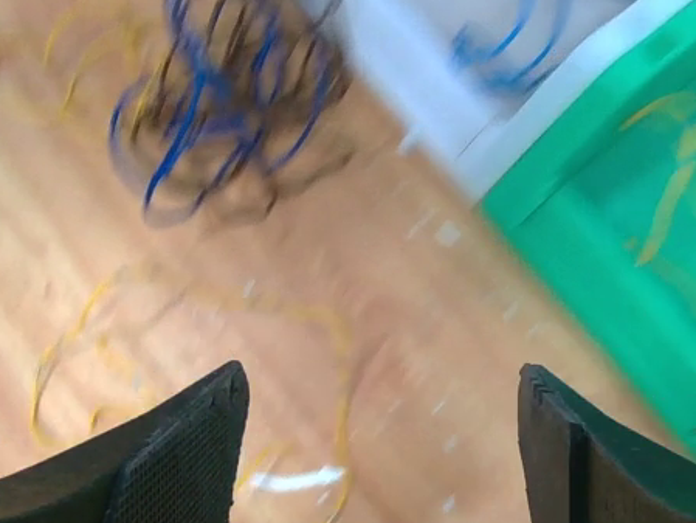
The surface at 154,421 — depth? 10.7 centimeters.
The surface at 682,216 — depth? 25.3 centimeters.
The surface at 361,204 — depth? 26.3 centimeters.
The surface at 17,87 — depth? 28.1 centimeters.
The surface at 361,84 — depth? 27.5 centimeters.
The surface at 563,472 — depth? 10.0 centimeters.
